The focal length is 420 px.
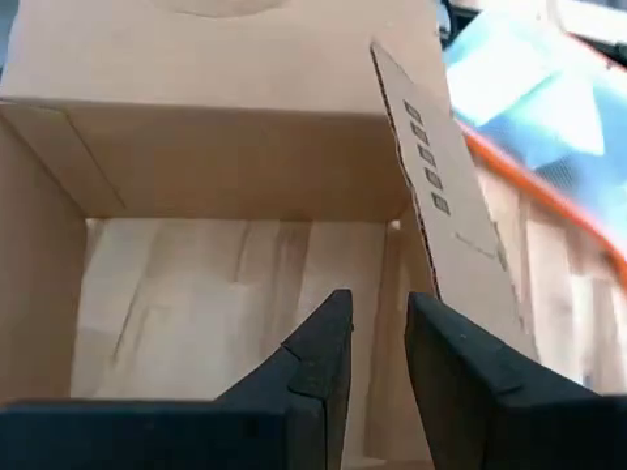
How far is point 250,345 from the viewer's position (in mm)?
347

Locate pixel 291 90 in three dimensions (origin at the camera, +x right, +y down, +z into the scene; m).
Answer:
(-0.013, -0.091, 0.267)

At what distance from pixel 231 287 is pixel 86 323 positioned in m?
0.114

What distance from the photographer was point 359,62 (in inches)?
11.03

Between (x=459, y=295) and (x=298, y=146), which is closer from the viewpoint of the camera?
(x=459, y=295)

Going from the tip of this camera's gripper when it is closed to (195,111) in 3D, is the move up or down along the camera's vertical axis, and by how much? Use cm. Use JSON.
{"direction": "up", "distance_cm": 9.4}

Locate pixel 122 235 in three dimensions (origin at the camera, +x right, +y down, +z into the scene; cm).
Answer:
(-16.6, 0.1, 37.8)

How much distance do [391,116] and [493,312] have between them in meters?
0.100

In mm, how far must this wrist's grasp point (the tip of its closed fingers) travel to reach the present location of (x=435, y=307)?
20

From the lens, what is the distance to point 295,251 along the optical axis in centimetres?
38.8

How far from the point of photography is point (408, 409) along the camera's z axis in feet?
1.105

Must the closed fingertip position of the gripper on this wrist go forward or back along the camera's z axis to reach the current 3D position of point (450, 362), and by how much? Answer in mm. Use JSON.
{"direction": "back", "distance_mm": 37}

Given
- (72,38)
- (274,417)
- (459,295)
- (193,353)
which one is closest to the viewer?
(274,417)

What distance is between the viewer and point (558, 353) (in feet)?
1.214

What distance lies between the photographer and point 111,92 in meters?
0.256

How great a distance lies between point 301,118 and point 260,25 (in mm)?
74

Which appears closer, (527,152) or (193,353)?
(193,353)

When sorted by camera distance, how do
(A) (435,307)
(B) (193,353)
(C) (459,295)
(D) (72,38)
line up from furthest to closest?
(B) (193,353)
(D) (72,38)
(C) (459,295)
(A) (435,307)

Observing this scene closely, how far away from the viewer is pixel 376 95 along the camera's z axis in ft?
0.891

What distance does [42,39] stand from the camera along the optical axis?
0.265m

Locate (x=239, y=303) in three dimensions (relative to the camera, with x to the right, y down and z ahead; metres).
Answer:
(-0.062, 0.058, 0.362)

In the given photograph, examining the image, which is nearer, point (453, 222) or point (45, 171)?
point (453, 222)

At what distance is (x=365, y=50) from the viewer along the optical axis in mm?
285

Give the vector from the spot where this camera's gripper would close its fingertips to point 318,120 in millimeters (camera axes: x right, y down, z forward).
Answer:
(-14, -92, 162)

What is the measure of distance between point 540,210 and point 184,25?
380 millimetres

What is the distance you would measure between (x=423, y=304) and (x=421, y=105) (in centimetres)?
16.8

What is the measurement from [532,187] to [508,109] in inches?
3.84
